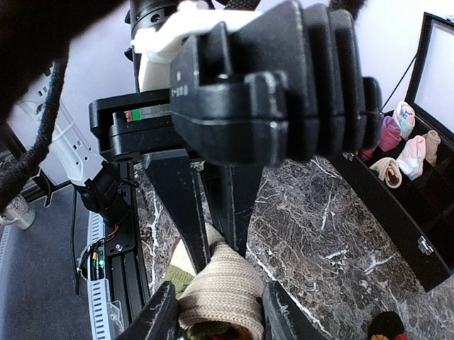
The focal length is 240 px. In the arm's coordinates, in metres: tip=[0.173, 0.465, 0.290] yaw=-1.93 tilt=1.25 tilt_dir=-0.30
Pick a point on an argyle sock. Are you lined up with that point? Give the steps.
Argyle sock: at (386, 326)
Where the gripper would land, going straight down: (221, 293)
Error right in the image ~ 0.195 m
Error up in the image ~ -0.011 m
Image right, in the arm's axes = (cos(yaw), sin(yaw)) = (cos(-1.93), sin(-1.93)) = (-0.352, -0.936)
Image up, in the arm's axes = (-sin(yaw), cos(yaw)) = (0.936, -0.352)
Move = error right * image right + error up * image up = 0.195 * (-0.352, -0.936) + (-0.011) * (0.936, -0.352) = (-0.079, -0.179) m
Goal = tip + move = (0.173, 0.465) + (-0.079, -0.179) = (0.094, 0.286) m
Length of the move = sqrt((-0.079)**2 + (-0.179)**2) = 0.196 m
Lined up (within 0.02 m)? 0.196 >= 0.02, so no
